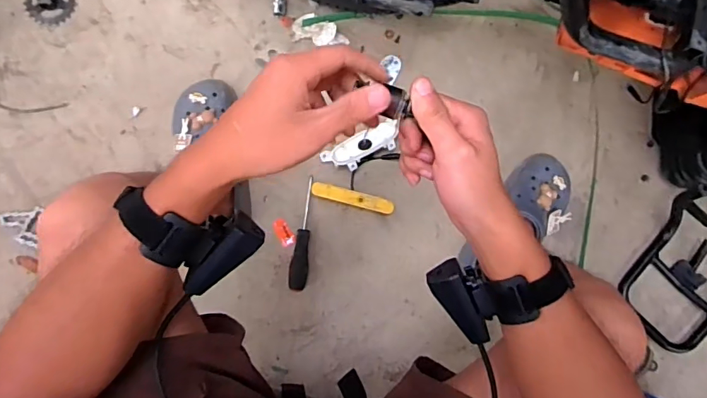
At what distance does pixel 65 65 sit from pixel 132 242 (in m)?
0.663

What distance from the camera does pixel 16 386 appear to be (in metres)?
0.301

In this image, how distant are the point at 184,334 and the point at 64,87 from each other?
1.982ft

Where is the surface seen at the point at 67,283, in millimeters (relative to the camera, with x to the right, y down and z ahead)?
(-188, 56, 307)

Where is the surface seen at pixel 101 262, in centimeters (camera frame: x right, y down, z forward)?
(-16.7, 4.2, 30.7)

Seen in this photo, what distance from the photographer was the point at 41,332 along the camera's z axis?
30.5 centimetres

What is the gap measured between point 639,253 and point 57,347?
939mm

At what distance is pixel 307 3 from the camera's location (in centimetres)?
85.5

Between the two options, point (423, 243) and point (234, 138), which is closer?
point (234, 138)

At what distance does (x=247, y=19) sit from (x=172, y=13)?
0.430 feet

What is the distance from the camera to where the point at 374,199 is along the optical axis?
2.738 feet

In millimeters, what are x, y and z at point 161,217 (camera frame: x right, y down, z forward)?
(-127, 12, 309)

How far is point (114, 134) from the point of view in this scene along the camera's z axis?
0.813 m

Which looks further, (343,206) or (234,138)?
(343,206)

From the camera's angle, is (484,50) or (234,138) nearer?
(234,138)

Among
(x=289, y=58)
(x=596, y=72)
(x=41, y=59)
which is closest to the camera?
(x=289, y=58)

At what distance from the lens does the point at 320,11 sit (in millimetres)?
858

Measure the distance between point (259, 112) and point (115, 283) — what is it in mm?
148

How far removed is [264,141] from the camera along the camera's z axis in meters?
0.307

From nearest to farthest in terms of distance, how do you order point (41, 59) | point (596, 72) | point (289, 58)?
point (289, 58) → point (41, 59) → point (596, 72)

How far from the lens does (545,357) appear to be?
0.350 meters

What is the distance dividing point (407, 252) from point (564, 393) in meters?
0.508

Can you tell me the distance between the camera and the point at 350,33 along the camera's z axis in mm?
853
